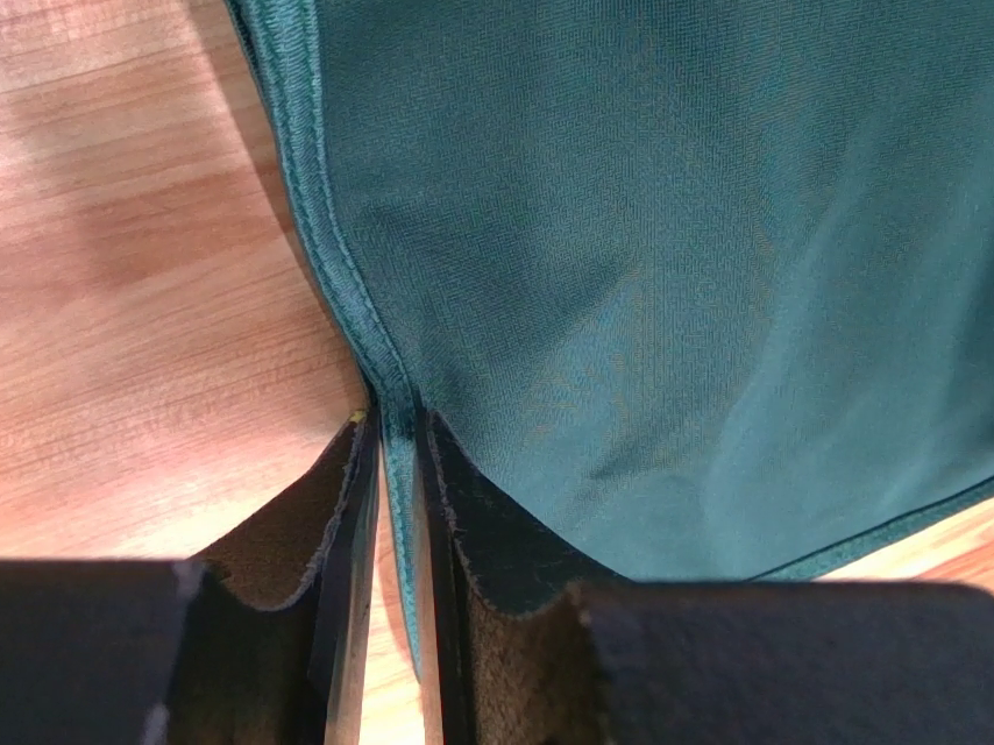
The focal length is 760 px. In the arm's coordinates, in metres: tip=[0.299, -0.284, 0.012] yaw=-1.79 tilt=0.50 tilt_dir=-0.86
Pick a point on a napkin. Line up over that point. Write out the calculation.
Napkin: at (693, 170)
Where the gripper would land: (388, 417)
Error right in the image ≈ 0.058 m
Error up in the image ≈ 0.048 m
Image right, in the arm's axes = (cos(yaw), sin(yaw)) = (cos(-1.79), sin(-1.79)) = (-0.217, -0.976)
Image up, in the arm's axes = (-sin(yaw), cos(yaw)) = (0.976, -0.217)
Move = error right × image right + error up × image up = 0.058 × (-0.217, -0.976) + 0.048 × (0.976, -0.217) = (0.034, -0.067) m
Goal = tip + move = (0.299, -0.284) + (0.034, -0.067) = (0.333, -0.351) m
Distance to move = √(0.034² + (-0.067)²) = 0.075 m
Already lined up (within 0.02 m)? 0.075 ≥ 0.02, so no
